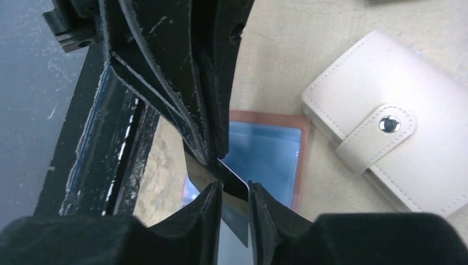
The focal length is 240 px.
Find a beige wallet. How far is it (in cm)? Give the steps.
Position in the image: (386, 103)
Edge pixels: (363, 173), (448, 75)
Span in the image = √((448 − 363)² + (173 − 75)²) = 130 px
True span ≈ 7.4 cm
Depth = focal length × true span / span in the image = 240 × 7.4 / 130 = 13.7 cm
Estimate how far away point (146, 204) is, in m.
0.238
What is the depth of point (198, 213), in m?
0.092
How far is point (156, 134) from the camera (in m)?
0.249
